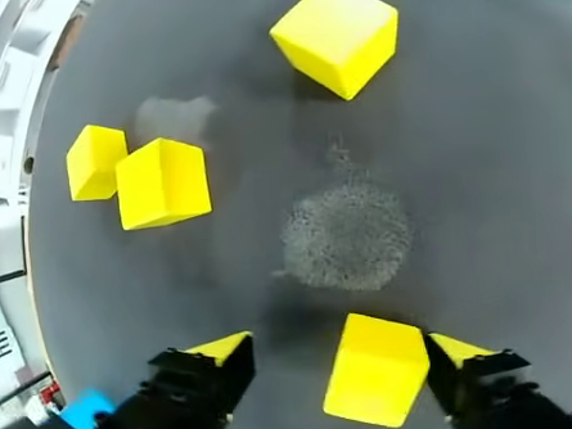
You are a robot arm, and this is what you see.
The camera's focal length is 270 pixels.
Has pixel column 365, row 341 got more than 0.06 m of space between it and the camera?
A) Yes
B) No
A
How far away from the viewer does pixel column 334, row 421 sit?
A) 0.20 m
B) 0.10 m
B
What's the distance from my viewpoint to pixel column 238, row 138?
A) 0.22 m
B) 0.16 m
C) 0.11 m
C
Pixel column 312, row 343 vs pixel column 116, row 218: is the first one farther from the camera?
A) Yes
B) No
B
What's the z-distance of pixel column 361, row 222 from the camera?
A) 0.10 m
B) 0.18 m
A
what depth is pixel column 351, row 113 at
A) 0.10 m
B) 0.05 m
A
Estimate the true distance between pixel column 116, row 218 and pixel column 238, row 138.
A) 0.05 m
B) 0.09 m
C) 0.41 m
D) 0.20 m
B
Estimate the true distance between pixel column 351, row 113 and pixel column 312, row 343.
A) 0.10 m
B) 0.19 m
A
